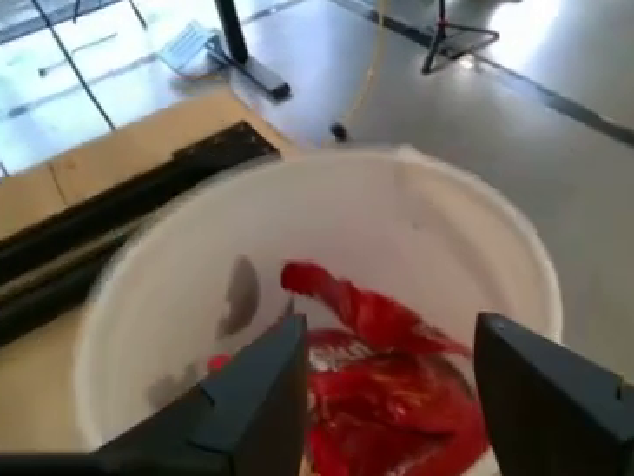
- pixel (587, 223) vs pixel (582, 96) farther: pixel (582, 96)
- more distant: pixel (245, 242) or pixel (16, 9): pixel (16, 9)
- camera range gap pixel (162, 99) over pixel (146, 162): 185 centimeters
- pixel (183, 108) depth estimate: 50 centimeters
